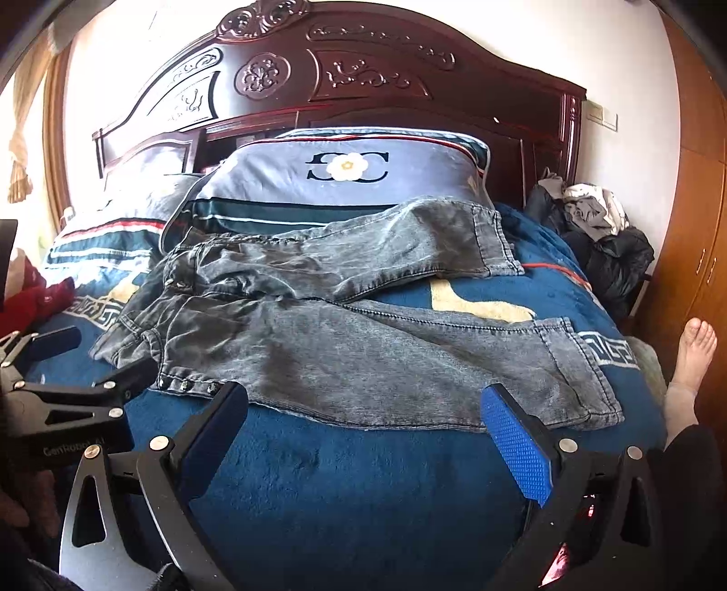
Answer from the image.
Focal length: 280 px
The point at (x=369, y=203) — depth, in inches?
Around 20.0 in.
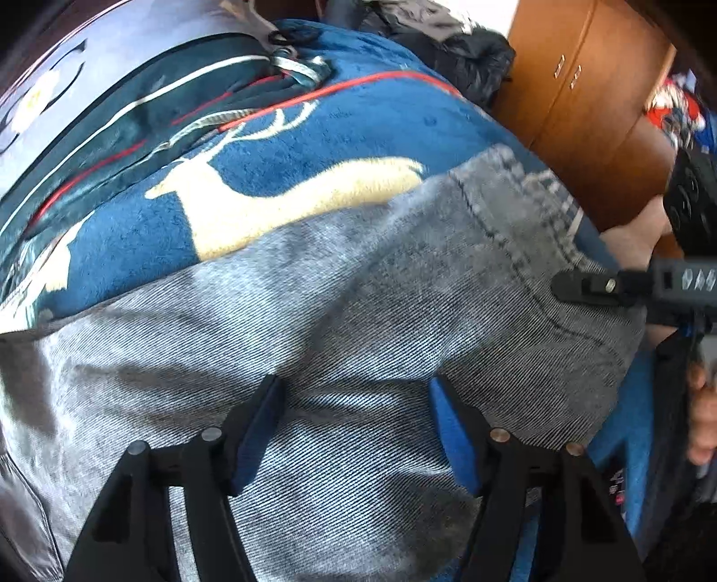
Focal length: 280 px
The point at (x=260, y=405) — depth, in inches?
Around 3.4 in.
